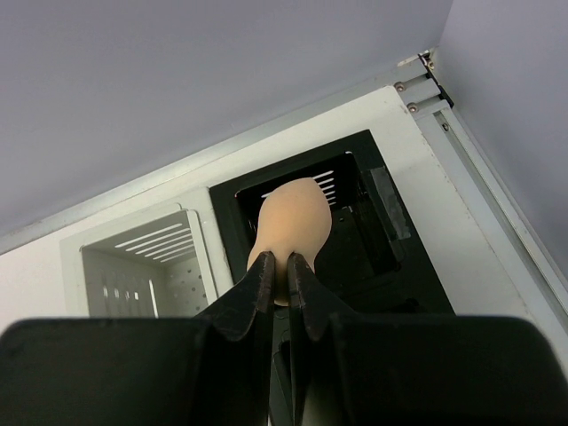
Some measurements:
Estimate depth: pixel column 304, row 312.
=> 0.083 meters
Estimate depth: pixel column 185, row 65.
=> 0.293 meters
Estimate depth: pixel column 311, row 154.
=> 0.216 meters
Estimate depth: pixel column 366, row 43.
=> 0.345 meters
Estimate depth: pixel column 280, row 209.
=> 0.155 meters
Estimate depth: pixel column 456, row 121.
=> 0.362 meters
